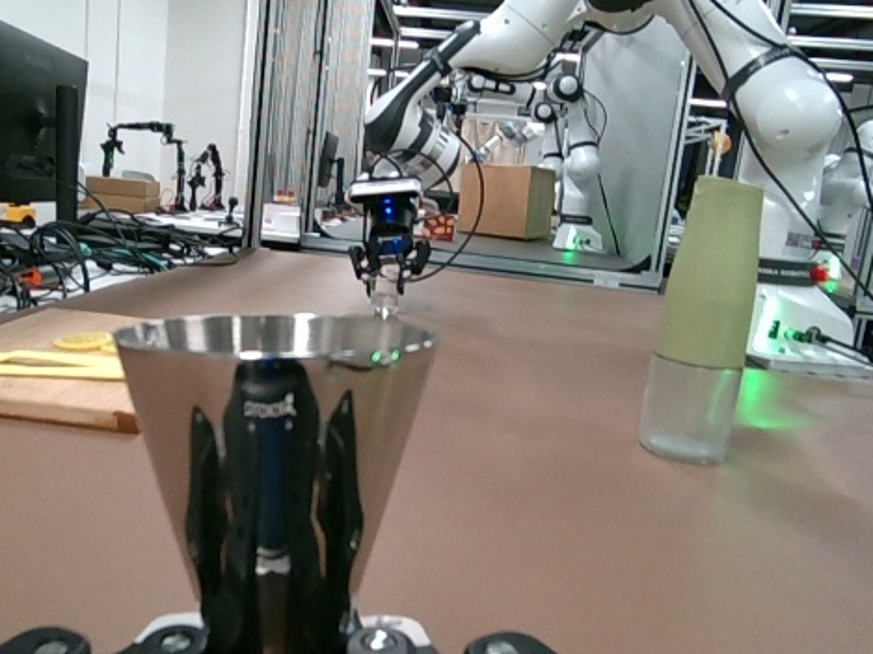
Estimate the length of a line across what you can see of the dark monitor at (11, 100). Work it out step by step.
Real size ≈ 30.8 cm
Edge pixels: (3, 199), (17, 28)
Apparent size = √((17 - 3)² + (199 - 28)²) = 172 px
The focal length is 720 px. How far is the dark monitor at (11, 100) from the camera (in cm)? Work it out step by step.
Distance from the camera = focal length × real size / apparent size = 720 × 30.8 / 172 = 128.9 cm
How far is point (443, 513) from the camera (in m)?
0.47
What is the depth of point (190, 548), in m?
0.10
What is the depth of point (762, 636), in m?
0.36
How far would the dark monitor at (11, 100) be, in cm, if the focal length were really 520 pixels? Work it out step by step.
Distance from the camera = focal length × real size / apparent size = 520 × 30.8 / 172 = 93.1 cm
